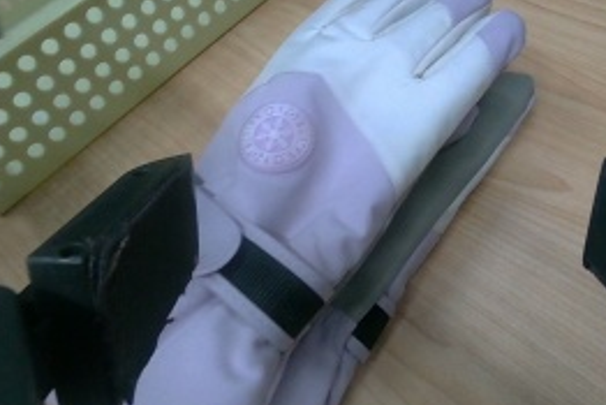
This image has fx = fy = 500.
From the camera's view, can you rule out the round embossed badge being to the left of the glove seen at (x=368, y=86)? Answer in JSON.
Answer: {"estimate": "no"}
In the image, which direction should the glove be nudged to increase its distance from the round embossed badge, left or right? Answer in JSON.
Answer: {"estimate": "right"}
